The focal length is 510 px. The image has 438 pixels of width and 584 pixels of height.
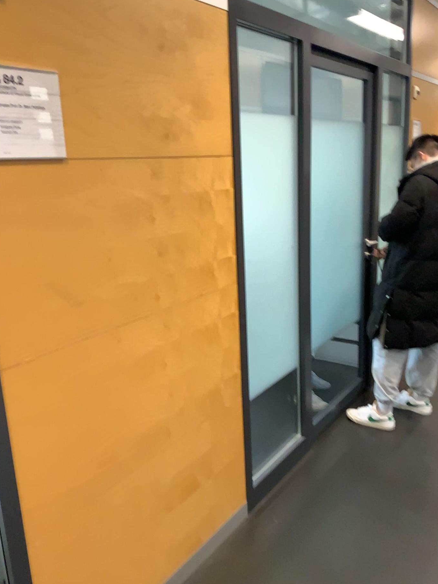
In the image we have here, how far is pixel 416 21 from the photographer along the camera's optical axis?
4.03 m

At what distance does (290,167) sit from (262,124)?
0.34 m

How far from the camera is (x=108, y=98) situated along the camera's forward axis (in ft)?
4.73

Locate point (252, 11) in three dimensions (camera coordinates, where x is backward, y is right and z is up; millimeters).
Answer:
(-2019, 134, 1119)

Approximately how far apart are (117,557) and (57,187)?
1.20 meters

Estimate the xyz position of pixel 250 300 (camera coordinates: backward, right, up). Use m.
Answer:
(-2.22, 0.14, -0.04)

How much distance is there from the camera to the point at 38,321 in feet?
4.38

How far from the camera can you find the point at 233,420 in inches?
86.6

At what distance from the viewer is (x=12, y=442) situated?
132 cm

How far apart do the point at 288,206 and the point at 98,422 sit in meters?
1.43

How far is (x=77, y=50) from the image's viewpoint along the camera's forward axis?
4.38ft

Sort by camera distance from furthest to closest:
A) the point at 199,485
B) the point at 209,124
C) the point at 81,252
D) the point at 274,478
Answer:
the point at 274,478
the point at 199,485
the point at 209,124
the point at 81,252

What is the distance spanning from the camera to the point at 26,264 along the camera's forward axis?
4.22 feet

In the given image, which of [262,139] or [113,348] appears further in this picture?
[262,139]

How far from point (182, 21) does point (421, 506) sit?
2.21m

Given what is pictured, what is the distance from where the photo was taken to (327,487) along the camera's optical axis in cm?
246

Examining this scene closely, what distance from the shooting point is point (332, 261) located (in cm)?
312

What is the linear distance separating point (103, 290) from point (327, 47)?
1850 millimetres

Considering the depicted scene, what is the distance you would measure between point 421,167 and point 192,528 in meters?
2.12

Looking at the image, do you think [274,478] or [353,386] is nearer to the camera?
[274,478]

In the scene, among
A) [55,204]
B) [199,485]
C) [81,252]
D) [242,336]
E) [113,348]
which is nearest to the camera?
[55,204]

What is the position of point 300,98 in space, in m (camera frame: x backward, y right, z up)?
(-2.37, 0.38, 0.90)

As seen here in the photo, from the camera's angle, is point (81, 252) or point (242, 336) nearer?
point (81, 252)
